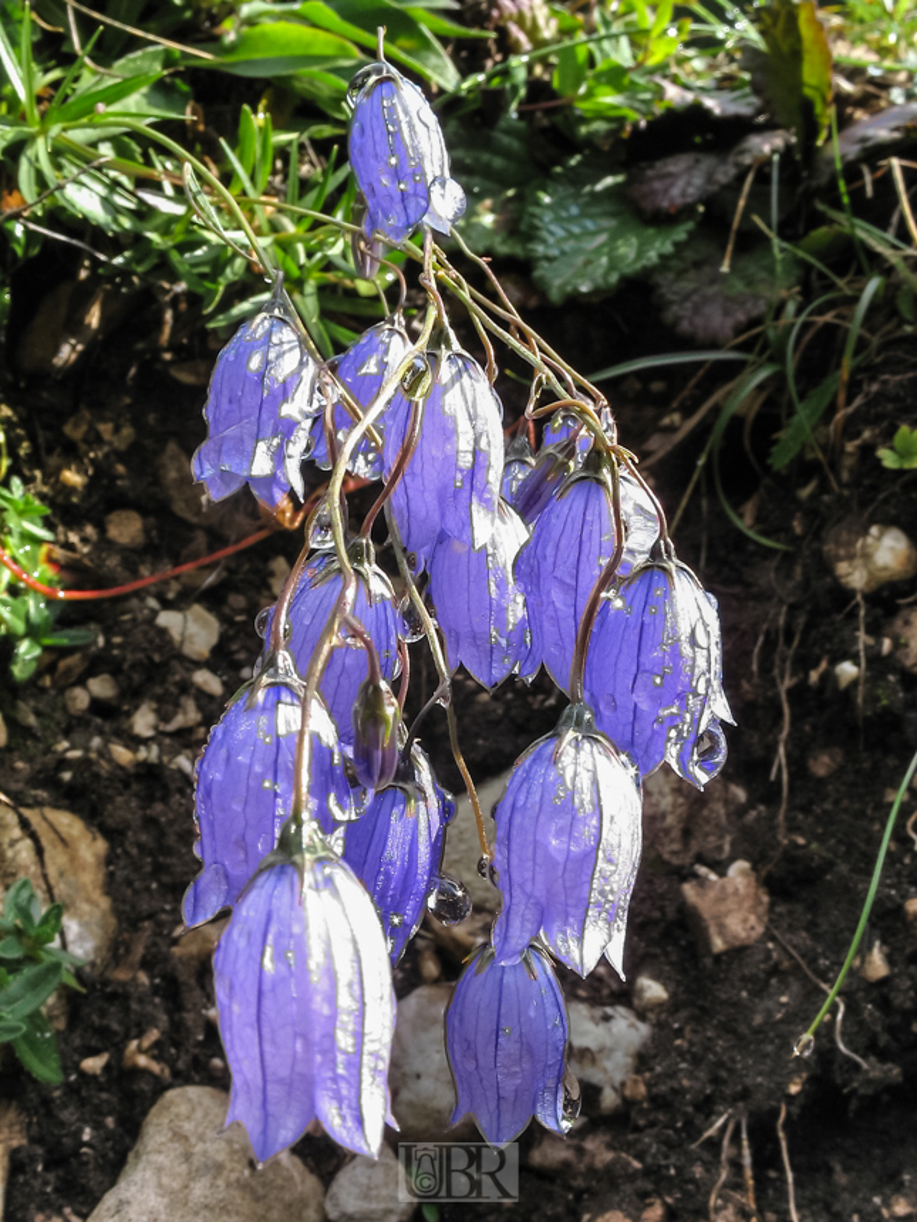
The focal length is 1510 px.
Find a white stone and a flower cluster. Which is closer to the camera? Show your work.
White stone: at (421, 1064), depth: about 12.4 cm
Flower cluster: at (346, 684), depth: about 9.5 cm
Comparison: 9.5 < 12.4
Closer: flower cluster
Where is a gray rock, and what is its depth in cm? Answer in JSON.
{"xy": [604, 1050], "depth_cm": 12.4}
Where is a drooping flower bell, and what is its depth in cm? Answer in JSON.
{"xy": [307, 1003], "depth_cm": 8.0}
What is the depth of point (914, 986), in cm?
12.4
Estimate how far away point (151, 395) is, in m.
0.146
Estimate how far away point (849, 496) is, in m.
0.143
